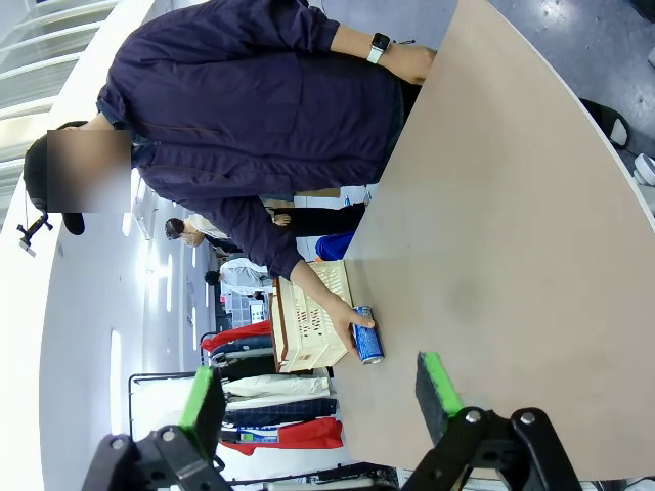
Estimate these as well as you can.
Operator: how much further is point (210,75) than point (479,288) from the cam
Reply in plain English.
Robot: In this image, point (210,75) is behind point (479,288) by roughly 0.140 meters.
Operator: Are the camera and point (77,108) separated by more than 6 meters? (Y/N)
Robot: N.
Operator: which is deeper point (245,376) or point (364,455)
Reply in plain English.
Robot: Of the two, point (245,376) and point (364,455), the farther is point (245,376).
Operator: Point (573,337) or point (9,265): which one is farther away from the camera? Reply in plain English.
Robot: Between point (9,265) and point (573,337), the one that lies farther from the camera is point (9,265).
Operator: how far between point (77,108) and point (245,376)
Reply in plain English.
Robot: The distance from point (77,108) to point (245,376) is 2.754 meters.
